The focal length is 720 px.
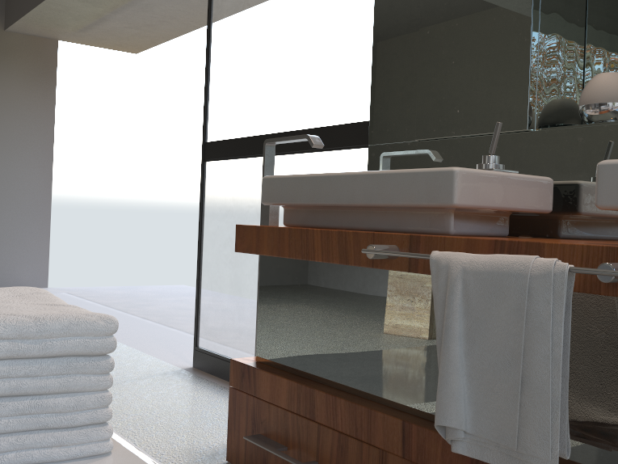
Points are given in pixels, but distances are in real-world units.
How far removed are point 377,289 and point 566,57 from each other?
836 millimetres

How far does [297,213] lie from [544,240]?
0.78 meters

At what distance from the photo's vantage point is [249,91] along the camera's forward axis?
18.7 ft

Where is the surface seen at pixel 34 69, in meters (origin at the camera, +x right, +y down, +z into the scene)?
(-2.52, -1.49, 6.42)

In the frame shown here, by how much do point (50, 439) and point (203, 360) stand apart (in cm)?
278

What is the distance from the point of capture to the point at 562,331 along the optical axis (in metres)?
1.18

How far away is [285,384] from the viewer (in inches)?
75.2

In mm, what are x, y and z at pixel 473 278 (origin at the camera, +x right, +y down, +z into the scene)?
(296, 83, 1310)

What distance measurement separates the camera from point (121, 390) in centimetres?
291

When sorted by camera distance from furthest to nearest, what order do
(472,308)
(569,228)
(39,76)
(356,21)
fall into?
(39,76)
(356,21)
(569,228)
(472,308)

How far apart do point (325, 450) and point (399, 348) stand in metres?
0.34

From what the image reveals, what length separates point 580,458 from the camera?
129 cm

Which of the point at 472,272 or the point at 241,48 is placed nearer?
the point at 472,272

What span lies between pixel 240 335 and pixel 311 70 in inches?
158

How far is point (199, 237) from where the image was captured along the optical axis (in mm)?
3418

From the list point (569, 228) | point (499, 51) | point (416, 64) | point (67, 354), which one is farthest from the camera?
point (416, 64)

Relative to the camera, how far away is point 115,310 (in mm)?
5253

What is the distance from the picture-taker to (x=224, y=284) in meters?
5.72

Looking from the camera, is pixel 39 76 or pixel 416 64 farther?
pixel 39 76

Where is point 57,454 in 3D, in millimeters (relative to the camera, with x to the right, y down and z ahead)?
(-221, 196, 624)

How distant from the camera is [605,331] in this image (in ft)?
4.14

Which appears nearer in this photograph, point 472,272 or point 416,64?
point 472,272

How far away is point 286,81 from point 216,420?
11.2 ft
